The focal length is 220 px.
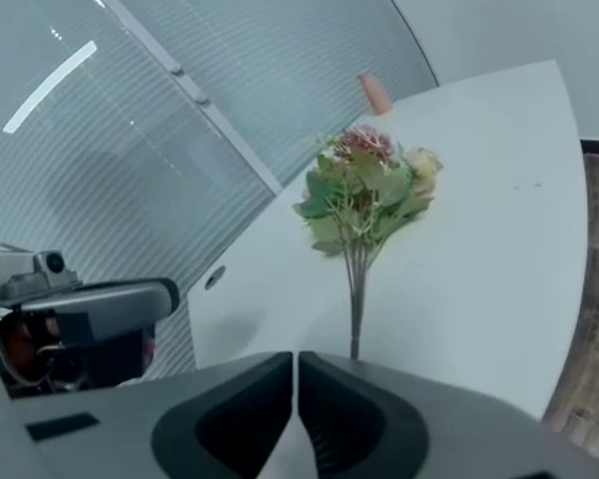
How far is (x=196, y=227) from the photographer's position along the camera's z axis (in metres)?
0.556

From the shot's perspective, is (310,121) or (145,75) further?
(310,121)

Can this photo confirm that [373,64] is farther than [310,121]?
Yes

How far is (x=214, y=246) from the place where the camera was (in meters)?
0.582

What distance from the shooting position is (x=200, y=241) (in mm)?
566

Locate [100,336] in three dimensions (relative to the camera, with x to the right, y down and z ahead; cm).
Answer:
(-12.4, 6.1, 10.2)

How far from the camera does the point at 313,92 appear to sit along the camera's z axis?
0.657 m

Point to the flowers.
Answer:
(368, 187)

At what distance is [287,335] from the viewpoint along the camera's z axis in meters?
0.229

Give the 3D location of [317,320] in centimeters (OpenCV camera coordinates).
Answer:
(1.9, 8.3, 22.0)

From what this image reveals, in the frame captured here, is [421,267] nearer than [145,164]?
Yes

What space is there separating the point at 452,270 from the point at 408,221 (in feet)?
0.289

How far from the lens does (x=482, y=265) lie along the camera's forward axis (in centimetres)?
15.0

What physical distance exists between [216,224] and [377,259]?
1.552 feet

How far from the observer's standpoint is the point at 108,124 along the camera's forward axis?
405 millimetres

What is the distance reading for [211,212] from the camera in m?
0.569

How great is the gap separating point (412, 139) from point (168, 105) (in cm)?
57.7

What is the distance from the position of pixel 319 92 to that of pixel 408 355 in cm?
78.3
